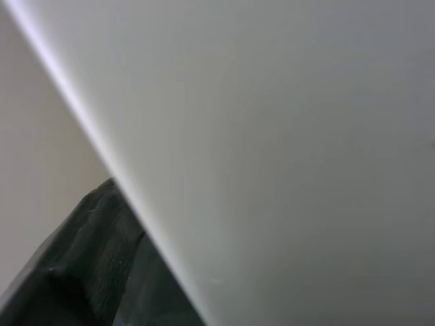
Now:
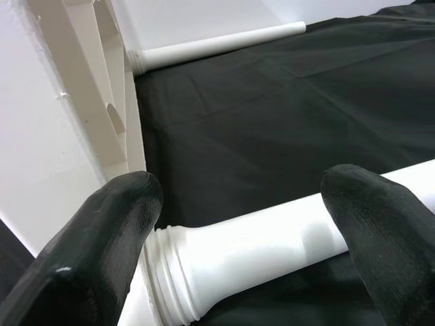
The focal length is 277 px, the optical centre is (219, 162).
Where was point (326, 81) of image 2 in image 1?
out of view
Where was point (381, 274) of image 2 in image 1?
on the gripper
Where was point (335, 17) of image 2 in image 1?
out of view
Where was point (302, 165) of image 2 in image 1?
out of view
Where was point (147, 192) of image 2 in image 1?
on the gripper
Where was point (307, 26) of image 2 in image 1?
out of view
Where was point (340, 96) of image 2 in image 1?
out of view
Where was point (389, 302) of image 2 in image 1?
on the gripper
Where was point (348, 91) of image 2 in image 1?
out of view
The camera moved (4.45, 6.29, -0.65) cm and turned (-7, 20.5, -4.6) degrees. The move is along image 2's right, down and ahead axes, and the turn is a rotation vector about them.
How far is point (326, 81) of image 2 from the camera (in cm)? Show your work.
Match in image 1: out of view, so can't triangulate
Depth by eye ≈ 36.1 cm
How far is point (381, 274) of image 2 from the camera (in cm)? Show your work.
Match in image 1: it moves with the camera, so can't triangulate
Depth by eye ≈ 7.0 cm
